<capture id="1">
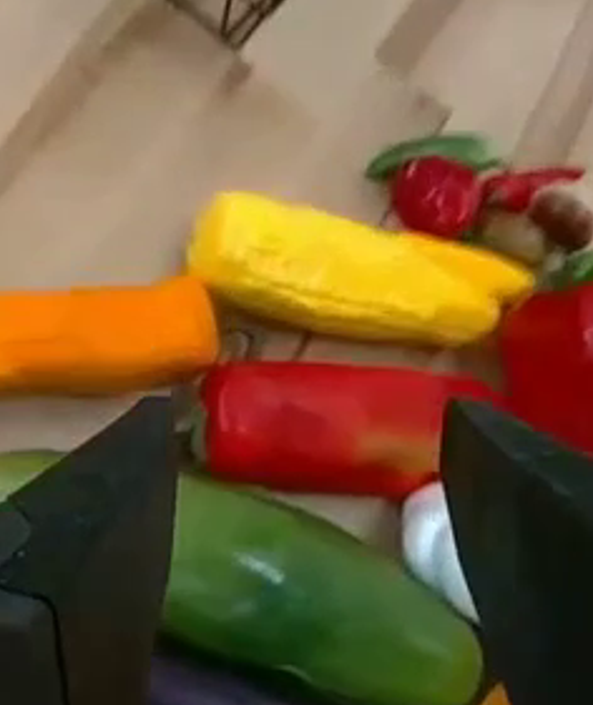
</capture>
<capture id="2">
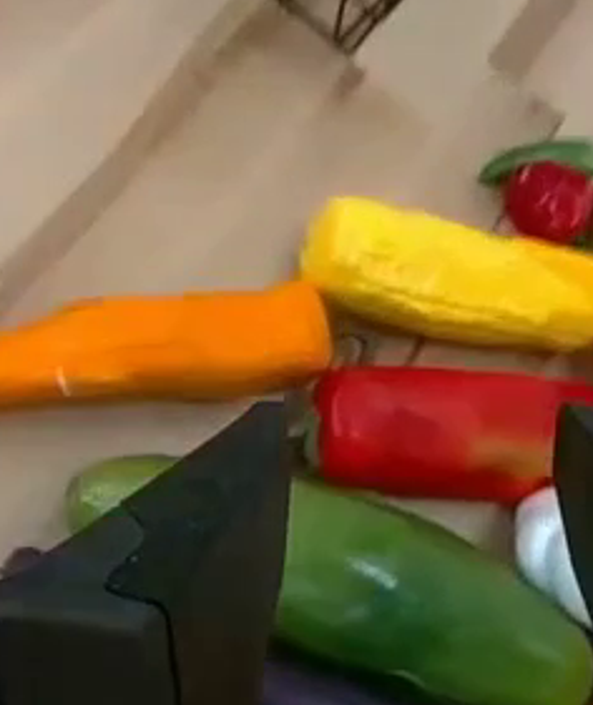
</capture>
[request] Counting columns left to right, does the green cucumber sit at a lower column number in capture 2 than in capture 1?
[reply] no
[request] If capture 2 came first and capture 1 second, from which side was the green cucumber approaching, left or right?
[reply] right
